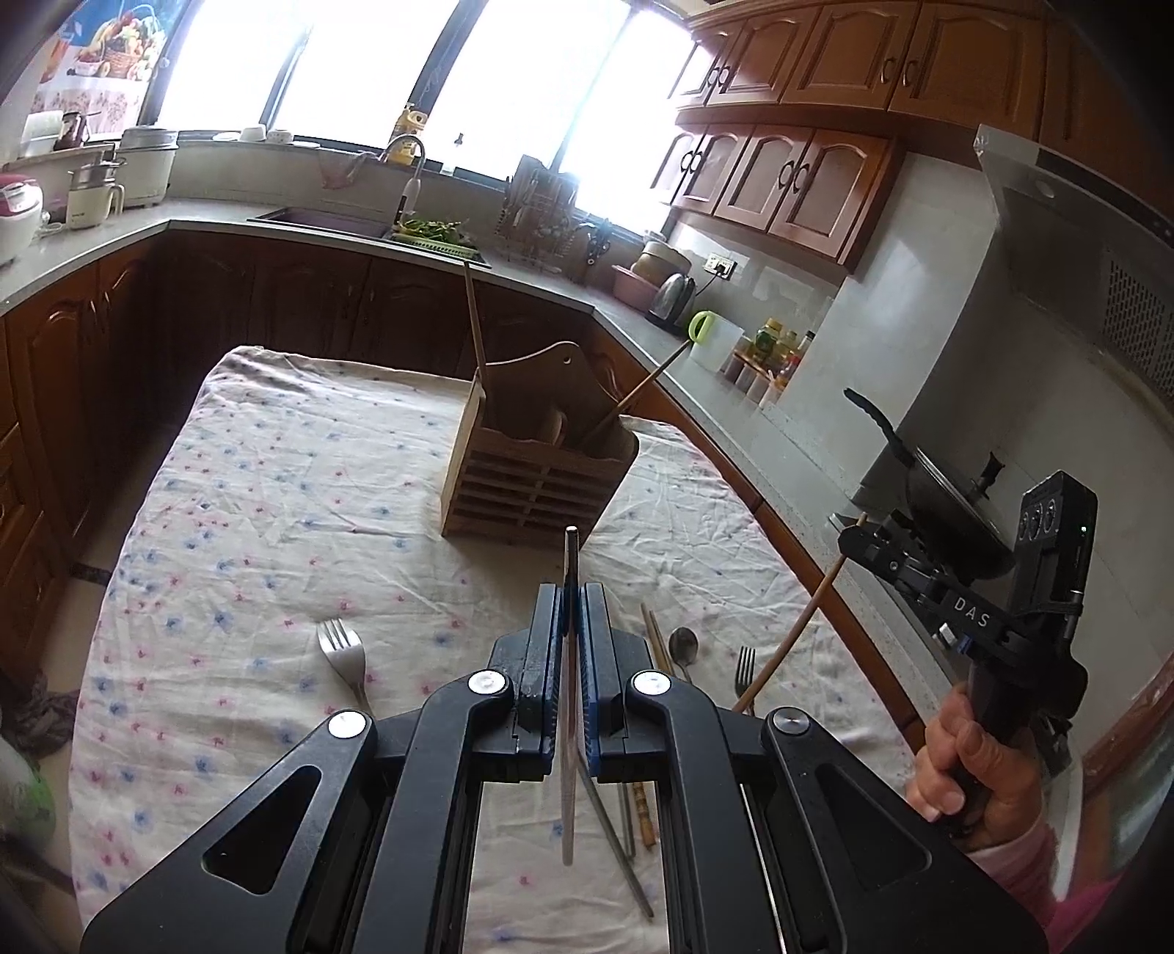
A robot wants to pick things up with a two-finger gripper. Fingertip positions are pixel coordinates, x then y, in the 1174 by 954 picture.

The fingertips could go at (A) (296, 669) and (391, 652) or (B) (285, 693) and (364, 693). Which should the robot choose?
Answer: A

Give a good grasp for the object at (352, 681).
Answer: [[310, 666], [378, 655]]

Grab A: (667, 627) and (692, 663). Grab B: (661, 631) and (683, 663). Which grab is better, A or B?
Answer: A

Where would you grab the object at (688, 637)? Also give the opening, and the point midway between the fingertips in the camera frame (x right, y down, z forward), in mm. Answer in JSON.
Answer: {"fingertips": [[655, 650], [703, 638]], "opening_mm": 68, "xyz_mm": [110, 154, 400]}

